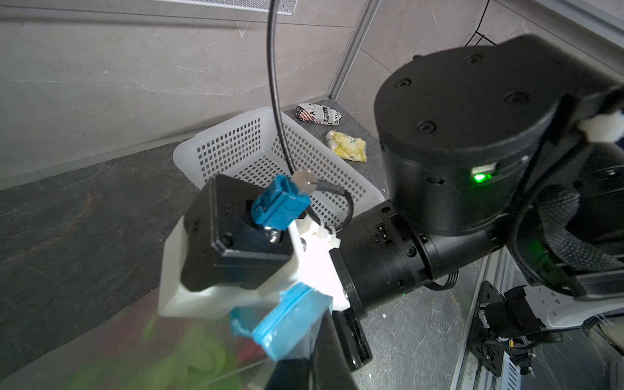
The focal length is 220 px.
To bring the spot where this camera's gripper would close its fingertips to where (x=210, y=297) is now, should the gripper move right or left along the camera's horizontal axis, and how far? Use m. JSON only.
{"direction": "left", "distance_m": 0.037}

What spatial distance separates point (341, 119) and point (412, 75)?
75.2 cm

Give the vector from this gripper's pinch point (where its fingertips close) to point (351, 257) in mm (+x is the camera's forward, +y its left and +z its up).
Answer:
(37, -24, 10)

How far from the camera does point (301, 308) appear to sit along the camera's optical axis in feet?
0.245

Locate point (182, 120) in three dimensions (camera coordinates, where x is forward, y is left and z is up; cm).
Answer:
(52.1, 30.8, 14.7)

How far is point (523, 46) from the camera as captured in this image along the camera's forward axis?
0.243ft

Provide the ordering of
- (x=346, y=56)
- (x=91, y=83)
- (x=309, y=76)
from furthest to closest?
1. (x=346, y=56)
2. (x=309, y=76)
3. (x=91, y=83)

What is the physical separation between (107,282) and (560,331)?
75.7cm

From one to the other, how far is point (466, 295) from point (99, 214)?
2.577 ft

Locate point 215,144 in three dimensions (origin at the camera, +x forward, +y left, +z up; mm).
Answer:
(417, 184, 76)

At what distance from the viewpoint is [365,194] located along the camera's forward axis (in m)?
0.486

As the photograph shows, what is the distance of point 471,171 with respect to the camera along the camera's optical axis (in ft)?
0.237

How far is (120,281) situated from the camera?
32.3 cm

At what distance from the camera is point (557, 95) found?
64mm

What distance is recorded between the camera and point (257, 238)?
71 mm

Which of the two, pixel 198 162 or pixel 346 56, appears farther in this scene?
pixel 346 56

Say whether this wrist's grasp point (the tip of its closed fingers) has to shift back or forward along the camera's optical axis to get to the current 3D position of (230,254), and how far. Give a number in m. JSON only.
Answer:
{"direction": "back", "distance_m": 0.032}

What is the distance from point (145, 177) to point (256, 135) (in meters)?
0.235

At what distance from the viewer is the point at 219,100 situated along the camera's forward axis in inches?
22.03

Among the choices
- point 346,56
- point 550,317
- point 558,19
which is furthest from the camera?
point 346,56

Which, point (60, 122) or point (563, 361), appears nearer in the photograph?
point (60, 122)

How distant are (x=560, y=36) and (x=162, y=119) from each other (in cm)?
91.0

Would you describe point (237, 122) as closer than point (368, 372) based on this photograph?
No

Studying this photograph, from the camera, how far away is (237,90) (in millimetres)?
578

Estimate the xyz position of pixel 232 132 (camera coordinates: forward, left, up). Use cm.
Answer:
(44.6, 16.1, 10.3)

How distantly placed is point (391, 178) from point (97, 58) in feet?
1.586

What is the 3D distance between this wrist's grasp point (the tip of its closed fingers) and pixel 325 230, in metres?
0.037
